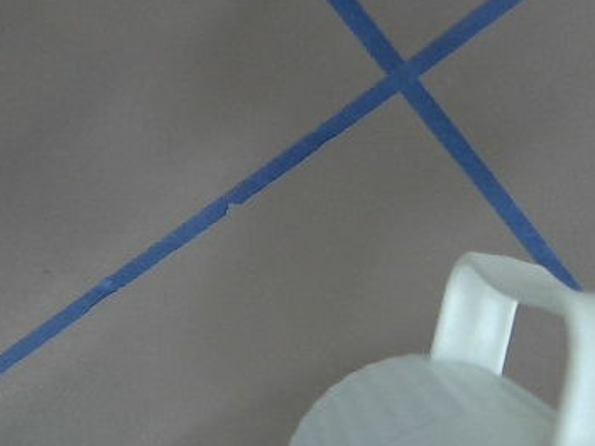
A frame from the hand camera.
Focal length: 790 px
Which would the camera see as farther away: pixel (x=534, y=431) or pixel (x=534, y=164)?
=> Comparing pixel (x=534, y=164) and pixel (x=534, y=431), the more distant object is pixel (x=534, y=164).
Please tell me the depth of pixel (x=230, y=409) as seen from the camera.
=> The camera is separated from pixel (x=230, y=409) by 45.2 centimetres.
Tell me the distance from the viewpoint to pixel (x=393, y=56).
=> Pixel (x=393, y=56) appears at a camera distance of 35.0 centimetres.
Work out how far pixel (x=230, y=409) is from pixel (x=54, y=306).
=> Pixel (x=230, y=409) and pixel (x=54, y=306) are 11.7 centimetres apart.
